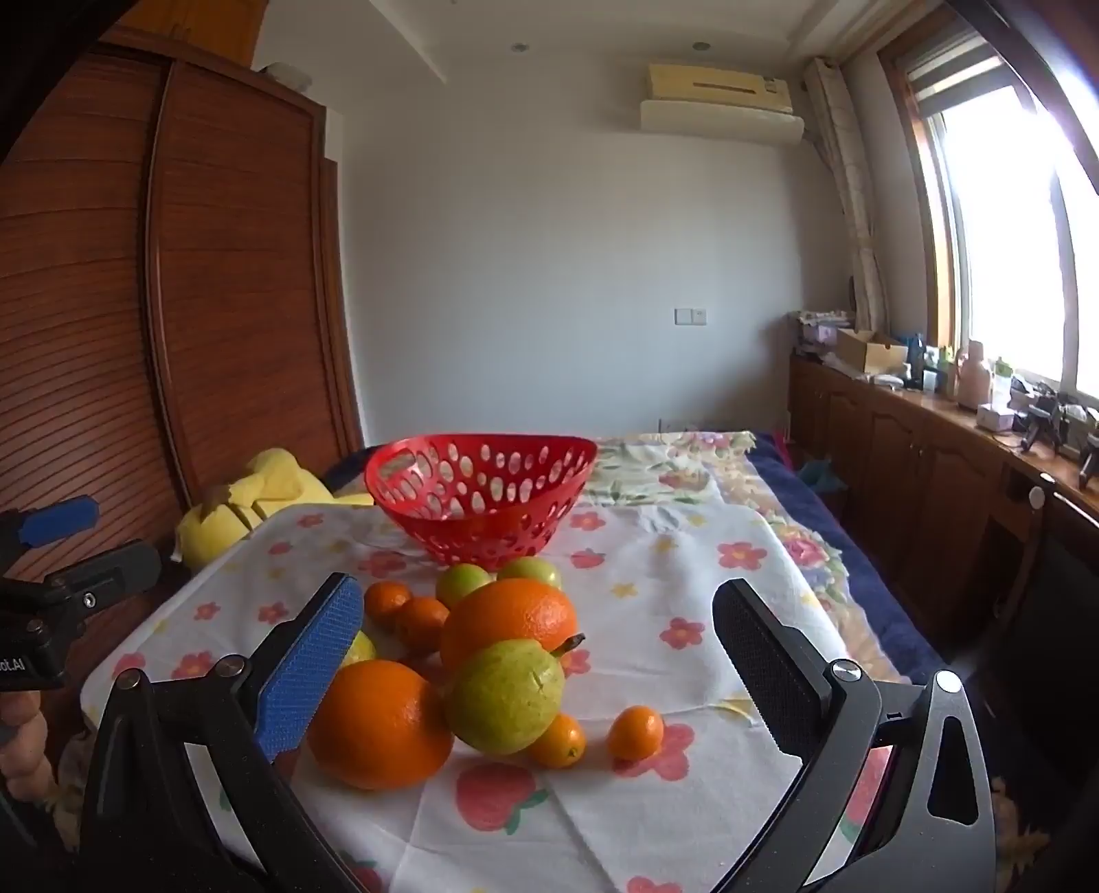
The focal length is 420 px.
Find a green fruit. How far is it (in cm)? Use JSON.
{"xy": [524, 565], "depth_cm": 34.4}
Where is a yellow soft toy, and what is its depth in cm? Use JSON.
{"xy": [234, 510], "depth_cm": 66.4}
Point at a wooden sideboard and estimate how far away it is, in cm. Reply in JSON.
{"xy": [883, 450], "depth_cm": 119.7}
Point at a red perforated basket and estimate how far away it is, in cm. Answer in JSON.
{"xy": [448, 475], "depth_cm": 52.8}
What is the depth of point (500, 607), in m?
0.250
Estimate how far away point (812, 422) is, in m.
1.799
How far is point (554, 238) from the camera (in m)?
1.988
